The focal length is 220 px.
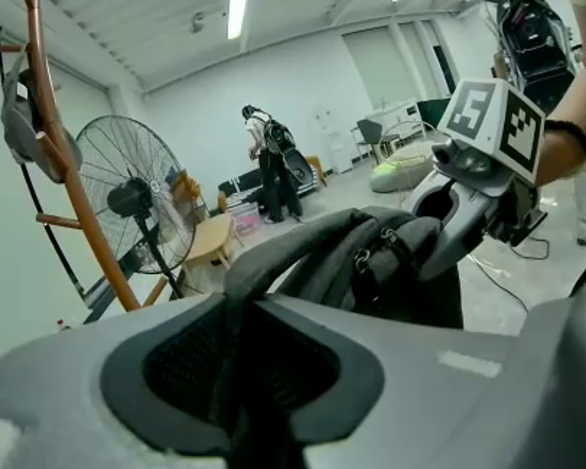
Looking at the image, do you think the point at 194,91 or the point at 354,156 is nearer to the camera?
the point at 194,91

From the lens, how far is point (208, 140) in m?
3.255

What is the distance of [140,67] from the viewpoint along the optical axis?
2.146 meters

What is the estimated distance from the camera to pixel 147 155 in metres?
0.835

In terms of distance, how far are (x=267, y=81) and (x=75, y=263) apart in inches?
150.34

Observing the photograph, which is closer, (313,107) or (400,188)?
(400,188)

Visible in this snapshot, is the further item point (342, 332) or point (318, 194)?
point (318, 194)

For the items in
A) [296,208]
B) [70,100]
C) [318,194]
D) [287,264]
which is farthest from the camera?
[318,194]

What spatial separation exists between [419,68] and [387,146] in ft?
8.174

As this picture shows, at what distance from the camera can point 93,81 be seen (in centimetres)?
145.9

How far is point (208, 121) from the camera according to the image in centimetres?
315.7

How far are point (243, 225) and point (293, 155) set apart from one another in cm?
111.7

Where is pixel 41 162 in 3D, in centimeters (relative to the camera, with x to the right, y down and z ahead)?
(-39.0, -9.6, 18.5)

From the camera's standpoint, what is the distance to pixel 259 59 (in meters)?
3.058

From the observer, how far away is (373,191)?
2.757m

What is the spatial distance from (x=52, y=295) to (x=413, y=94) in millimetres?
6235

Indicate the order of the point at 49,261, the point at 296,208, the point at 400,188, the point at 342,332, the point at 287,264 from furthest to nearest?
the point at 296,208, the point at 400,188, the point at 49,261, the point at 287,264, the point at 342,332

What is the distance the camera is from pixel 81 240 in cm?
107.9

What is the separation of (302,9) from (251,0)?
126.5 centimetres

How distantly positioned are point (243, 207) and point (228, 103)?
186.7 centimetres

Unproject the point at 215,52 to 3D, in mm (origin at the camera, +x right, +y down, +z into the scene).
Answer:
(-1161, -3096, 2746)

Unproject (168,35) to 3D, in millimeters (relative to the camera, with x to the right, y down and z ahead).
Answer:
(-1498, -2605, 1782)

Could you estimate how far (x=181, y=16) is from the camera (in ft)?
5.105
